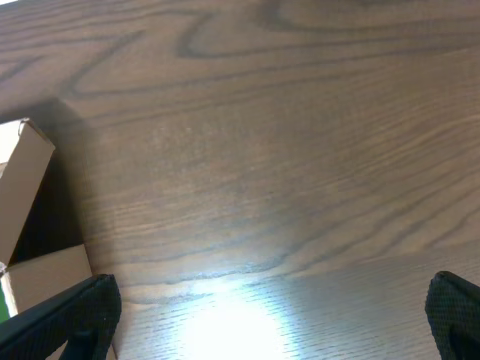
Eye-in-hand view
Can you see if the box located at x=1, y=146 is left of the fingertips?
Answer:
yep
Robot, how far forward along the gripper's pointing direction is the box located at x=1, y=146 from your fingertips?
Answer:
21.9 cm
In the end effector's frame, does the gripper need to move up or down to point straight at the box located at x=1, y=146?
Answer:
down
